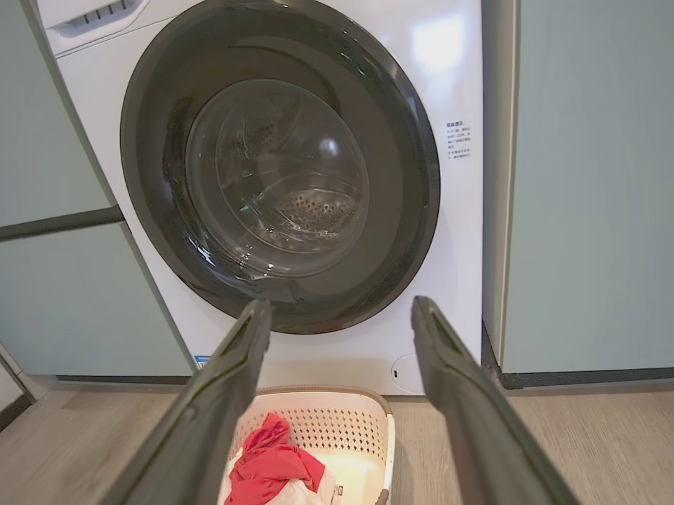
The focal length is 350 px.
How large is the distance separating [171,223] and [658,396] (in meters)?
0.946

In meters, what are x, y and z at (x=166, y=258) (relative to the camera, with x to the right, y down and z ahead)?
(-0.300, 0.011, 0.599)

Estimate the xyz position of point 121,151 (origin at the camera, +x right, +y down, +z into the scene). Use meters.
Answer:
(-0.333, -0.155, 0.521)

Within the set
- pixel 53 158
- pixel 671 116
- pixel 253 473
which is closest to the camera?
pixel 671 116

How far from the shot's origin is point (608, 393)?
0.648 m

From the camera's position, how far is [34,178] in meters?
0.609

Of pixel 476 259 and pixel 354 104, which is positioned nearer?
pixel 354 104

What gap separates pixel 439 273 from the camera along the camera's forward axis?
0.556m

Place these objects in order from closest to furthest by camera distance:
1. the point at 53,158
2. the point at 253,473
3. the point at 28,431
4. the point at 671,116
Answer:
1. the point at 671,116
2. the point at 253,473
3. the point at 53,158
4. the point at 28,431

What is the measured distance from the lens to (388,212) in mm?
489

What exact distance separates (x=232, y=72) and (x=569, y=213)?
1.670ft

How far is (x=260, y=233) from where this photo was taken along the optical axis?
0.602 meters

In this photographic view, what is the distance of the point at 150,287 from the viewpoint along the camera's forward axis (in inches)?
27.13

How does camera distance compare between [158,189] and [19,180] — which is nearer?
[158,189]

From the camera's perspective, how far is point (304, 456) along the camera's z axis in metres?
0.597

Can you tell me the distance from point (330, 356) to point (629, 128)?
1.952 ft

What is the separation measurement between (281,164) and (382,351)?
39.0cm

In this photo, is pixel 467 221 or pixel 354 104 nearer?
pixel 354 104

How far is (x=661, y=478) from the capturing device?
1.620 feet

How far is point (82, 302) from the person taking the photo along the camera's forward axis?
0.750 metres

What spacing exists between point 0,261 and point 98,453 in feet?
1.600

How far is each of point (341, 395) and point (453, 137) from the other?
1.462 feet

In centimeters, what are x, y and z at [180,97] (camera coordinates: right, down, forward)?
(-22.1, -22.0, 47.9)
